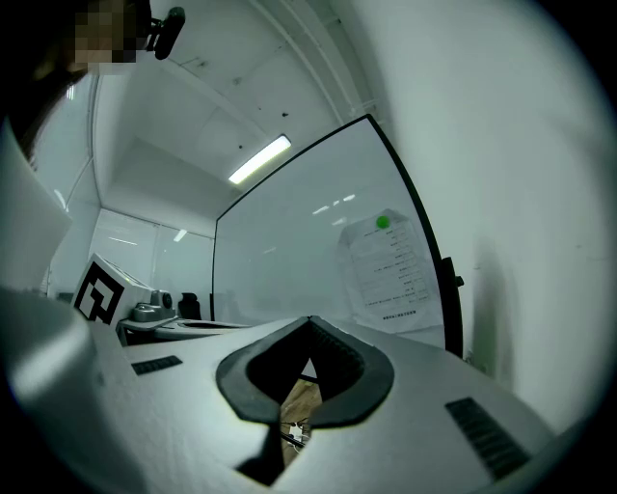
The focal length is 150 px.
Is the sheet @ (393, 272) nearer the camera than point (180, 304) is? yes
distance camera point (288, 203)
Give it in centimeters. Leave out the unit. 57.3
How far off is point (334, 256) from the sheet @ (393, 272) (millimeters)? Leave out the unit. 168
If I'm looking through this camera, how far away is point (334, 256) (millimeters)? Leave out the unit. 418
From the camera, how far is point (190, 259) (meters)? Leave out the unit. 2.290
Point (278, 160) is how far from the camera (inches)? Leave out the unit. 98.7
